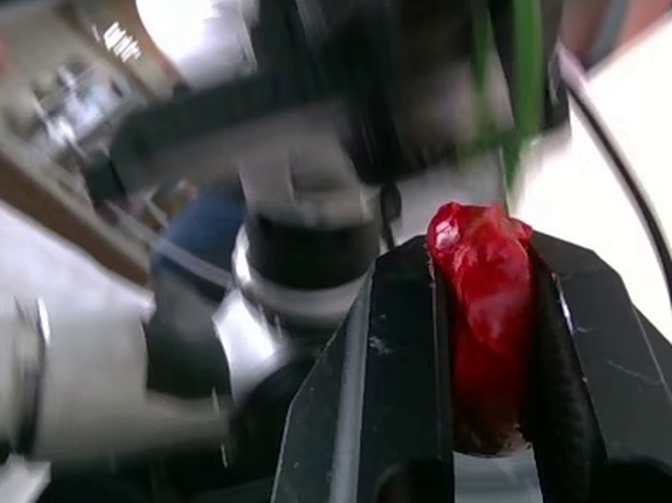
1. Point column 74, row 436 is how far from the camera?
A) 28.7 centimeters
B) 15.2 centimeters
A
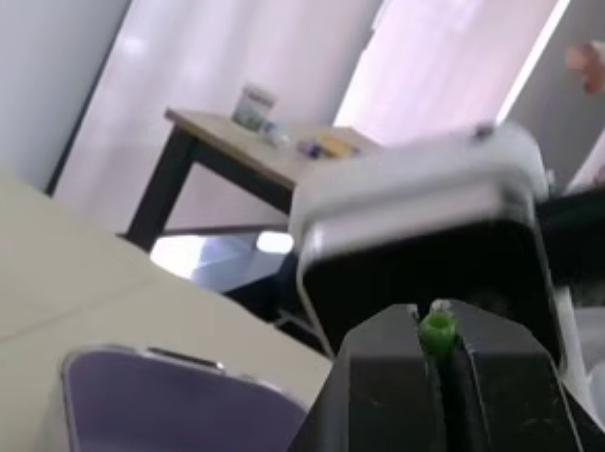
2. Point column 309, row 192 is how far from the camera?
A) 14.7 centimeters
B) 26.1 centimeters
A
